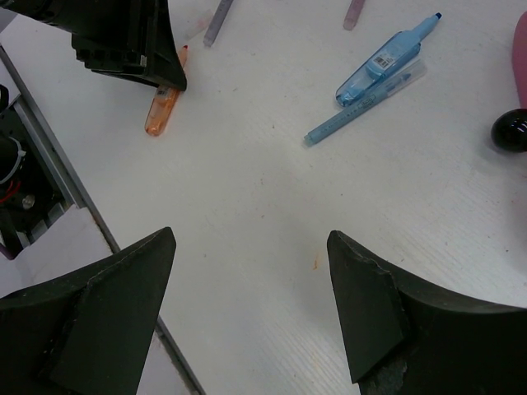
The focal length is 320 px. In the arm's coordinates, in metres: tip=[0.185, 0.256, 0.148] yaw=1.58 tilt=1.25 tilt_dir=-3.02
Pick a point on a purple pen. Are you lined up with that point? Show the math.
Purple pen: at (354, 16)
Spot straight below the gripper: (308, 273)
Offset right in the image ≈ 0.059 m
Offset up in the image ≈ 0.242 m
Image right, in the arm's axes = (cos(yaw), sin(yaw)) = (cos(1.58), sin(1.58)) = (-0.009, 1.000)
Image up, in the arm's axes = (-sin(yaw), cos(yaw)) = (-1.000, -0.009)
Move = offset right × image right + offset up × image up = 0.059 × (-0.009, 1.000) + 0.242 × (-1.000, -0.009) = (-0.243, 0.057) m
Goal = tip + move = (0.185, 0.256) + (-0.243, 0.057) = (-0.058, 0.313) m
Length of the move = √((-0.243)² + 0.057²) = 0.250 m
Lined up (within 0.02 m)? 0.250 ≥ 0.02, so no
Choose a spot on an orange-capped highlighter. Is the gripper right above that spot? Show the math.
Orange-capped highlighter: at (165, 98)
Spot straight below the gripper: (308, 273)
Offset right in the image ≈ -0.149 m
Offset up in the image ≈ 0.194 m
Image right, in the arm's axes = (cos(yaw), sin(yaw)) = (cos(1.58), sin(1.58)) = (-0.009, 1.000)
Image up, in the arm's axes = (-sin(yaw), cos(yaw)) = (-1.000, -0.009)
Move = offset right × image right + offset up × image up = -0.149 × (-0.009, 1.000) + 0.194 × (-1.000, -0.009) = (-0.193, -0.151) m
Goal = tip + move = (0.185, 0.256) + (-0.193, -0.151) = (-0.008, 0.105) m
Length of the move = √((-0.193)² + (-0.151)²) = 0.245 m
Lined up (within 0.02 m)? 0.245 ≥ 0.02, so no
